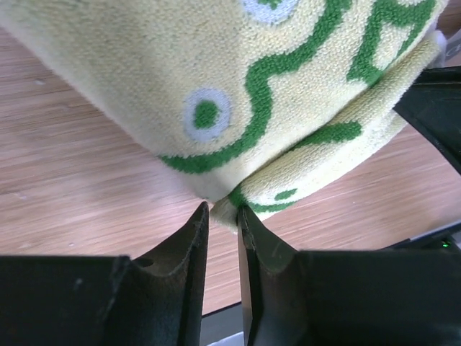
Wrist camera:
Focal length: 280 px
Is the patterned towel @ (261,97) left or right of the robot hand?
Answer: right
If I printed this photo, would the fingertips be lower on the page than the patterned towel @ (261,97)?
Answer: yes
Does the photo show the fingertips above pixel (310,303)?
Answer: yes
